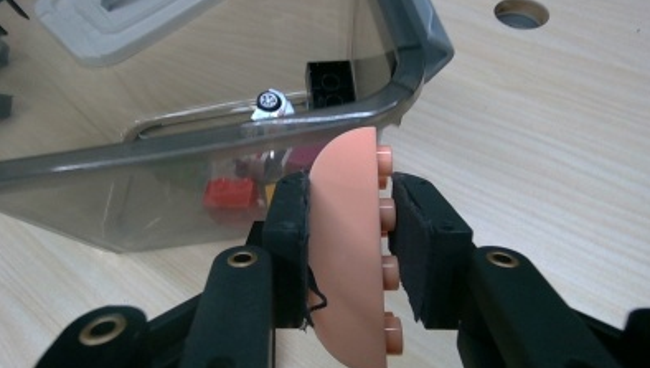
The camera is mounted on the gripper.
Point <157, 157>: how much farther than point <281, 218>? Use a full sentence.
The front-to-back separation from point <281, 218> back to point <157, 157> is 2.1 inches.
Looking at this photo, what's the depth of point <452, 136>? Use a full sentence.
Point <452, 136> is at a depth of 11.0 inches.
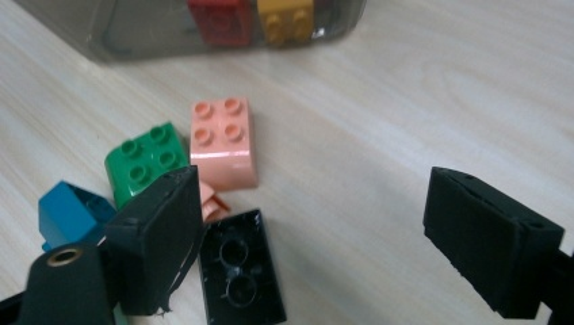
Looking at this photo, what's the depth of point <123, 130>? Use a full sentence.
Point <123, 130> is at a depth of 7.3 inches.
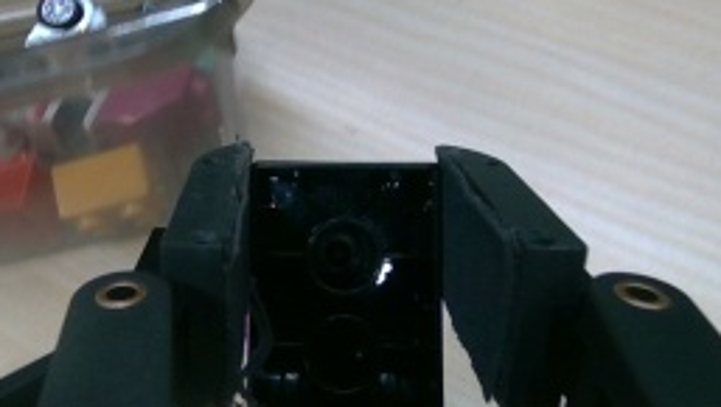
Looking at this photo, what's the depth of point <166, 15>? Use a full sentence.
Point <166, 15> is at a depth of 4.5 inches.
